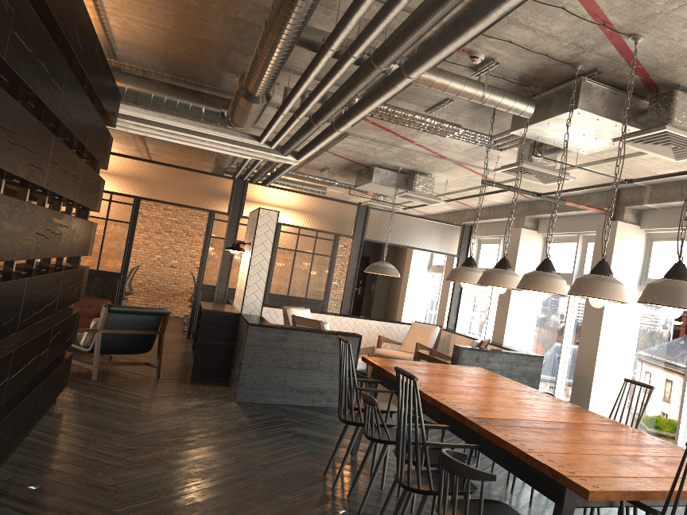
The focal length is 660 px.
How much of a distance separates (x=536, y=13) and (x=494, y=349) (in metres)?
5.31

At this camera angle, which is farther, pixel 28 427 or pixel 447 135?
pixel 447 135

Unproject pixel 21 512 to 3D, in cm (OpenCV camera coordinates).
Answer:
(-158, 133, 404)

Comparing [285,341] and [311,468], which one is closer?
[311,468]

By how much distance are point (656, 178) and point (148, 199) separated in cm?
806

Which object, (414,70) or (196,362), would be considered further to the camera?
(196,362)

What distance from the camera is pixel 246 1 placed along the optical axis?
15.3ft

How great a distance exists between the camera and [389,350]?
1023 centimetres

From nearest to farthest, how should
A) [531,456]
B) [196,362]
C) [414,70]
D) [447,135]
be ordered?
[531,456] < [414,70] < [447,135] < [196,362]

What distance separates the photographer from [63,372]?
633cm

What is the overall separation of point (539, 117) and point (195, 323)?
8785 mm

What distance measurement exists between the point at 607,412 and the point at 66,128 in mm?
6288

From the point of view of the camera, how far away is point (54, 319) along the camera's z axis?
18.8 ft

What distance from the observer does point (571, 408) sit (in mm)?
4333

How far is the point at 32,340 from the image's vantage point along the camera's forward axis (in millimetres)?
4643

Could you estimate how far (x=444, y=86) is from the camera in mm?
4592

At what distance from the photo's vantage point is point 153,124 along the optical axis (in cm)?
784

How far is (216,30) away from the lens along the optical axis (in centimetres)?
543

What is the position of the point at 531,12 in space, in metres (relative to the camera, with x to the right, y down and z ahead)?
(1.03, -1.39, 3.65)

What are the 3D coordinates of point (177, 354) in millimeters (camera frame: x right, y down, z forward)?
(-2214, 1379, 10445)

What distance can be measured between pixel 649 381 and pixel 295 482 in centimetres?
467

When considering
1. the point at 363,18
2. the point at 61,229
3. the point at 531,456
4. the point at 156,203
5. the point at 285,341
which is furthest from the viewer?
the point at 156,203

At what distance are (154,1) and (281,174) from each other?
473 centimetres
